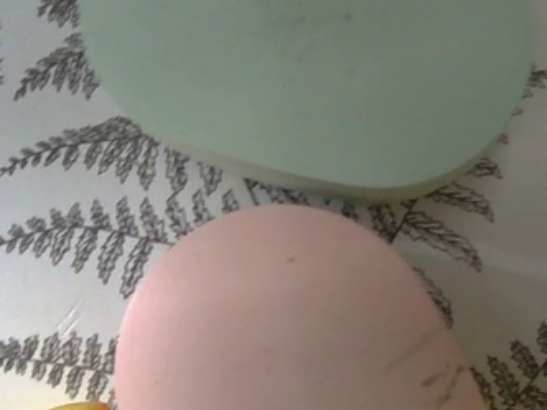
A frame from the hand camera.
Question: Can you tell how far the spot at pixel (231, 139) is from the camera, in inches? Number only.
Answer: 3.2

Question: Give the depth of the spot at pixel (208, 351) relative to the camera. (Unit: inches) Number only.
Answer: 2.9

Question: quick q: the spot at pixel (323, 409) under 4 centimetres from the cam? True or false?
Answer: false

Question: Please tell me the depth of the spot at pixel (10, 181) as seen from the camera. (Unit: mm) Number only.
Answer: 109

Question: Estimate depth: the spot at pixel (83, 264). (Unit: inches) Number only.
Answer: 4.2

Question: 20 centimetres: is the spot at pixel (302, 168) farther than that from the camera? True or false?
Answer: false

